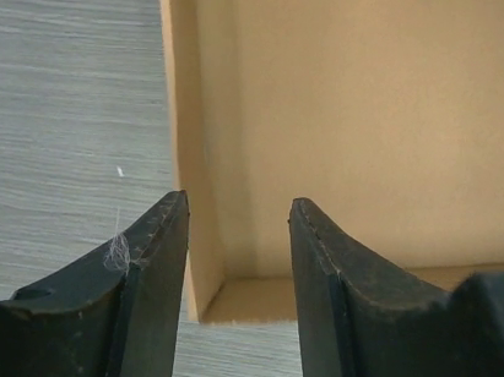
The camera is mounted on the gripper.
Compared with the fingertips, the box at (396,25) sits off to the side by 4 inches to the right.
Ignoring sideways offset, the box at (396,25) is ahead of the fingertips along the gripper's axis by 6 inches.
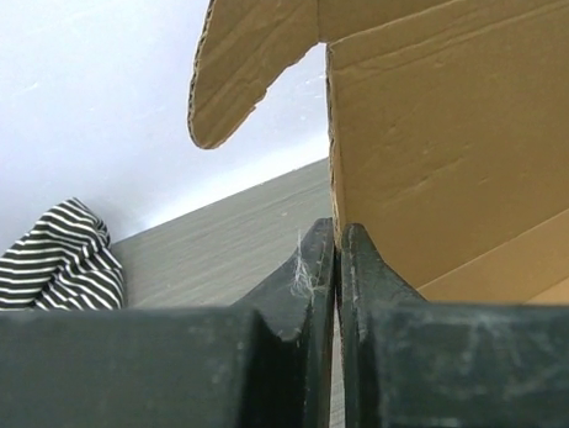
Compared with the fingertips, the box at (527,32) sits off to the side by 3 inches to the right.
Ignoring sideways offset, the black-and-white striped cloth at (62,267) is ahead of the fingertips along the gripper's axis by 6 inches.
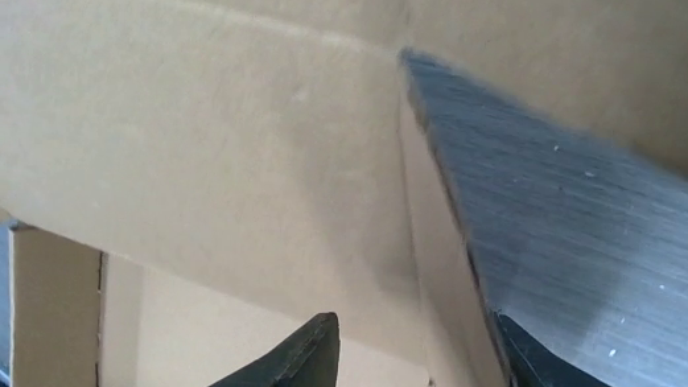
Compared with the fingertips, the box at (115,338) sits off to the side by 9 inches to the left.
Ignoring sideways offset, the box at (115,338) is ahead of the fingertips along the gripper's axis by 5 inches.
